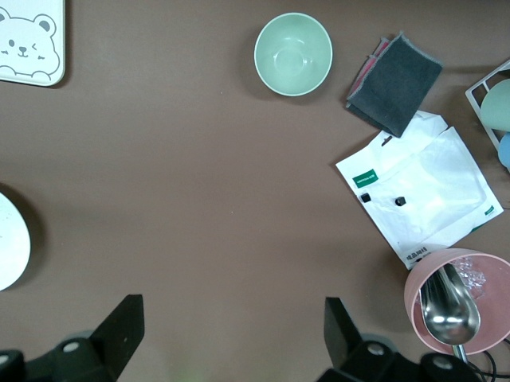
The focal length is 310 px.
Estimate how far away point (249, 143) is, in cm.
54.7
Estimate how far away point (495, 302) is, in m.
0.567
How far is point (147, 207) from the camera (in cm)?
56.8
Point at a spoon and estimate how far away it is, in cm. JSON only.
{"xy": [450, 312], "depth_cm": 54.6}
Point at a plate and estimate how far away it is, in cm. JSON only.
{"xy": [14, 238], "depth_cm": 56.1}
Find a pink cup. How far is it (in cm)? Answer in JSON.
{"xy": [492, 304], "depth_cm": 56.9}
